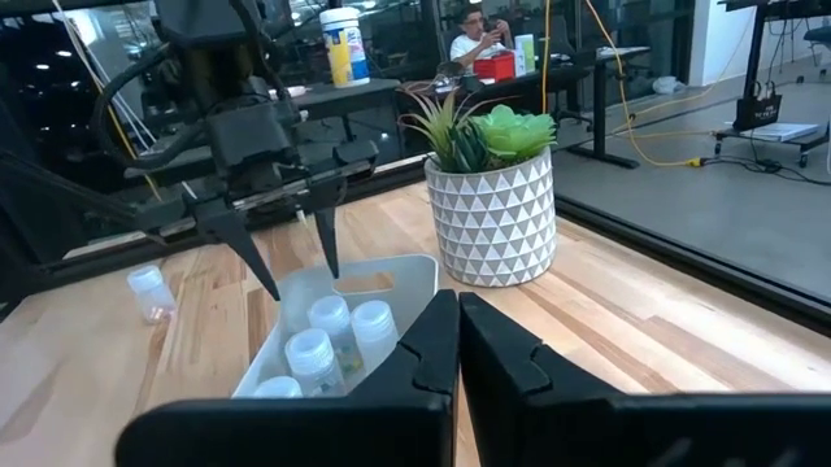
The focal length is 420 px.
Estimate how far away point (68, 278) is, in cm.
64.4
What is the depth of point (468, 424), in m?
0.298
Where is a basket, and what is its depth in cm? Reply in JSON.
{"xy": [410, 270], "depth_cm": 35.9}
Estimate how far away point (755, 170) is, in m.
2.709
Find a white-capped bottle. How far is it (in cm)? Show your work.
Position in the image: (309, 352)
Edge pixels: (293, 372), (335, 359)
Span in the image = sqrt((335 - 293)^2 + (372 - 359)^2) = 44 px
Actual span: about 3.0 cm
Depth = focal length * actual span / span in the image = 420 * 3.0 / 44 = 28.6 cm
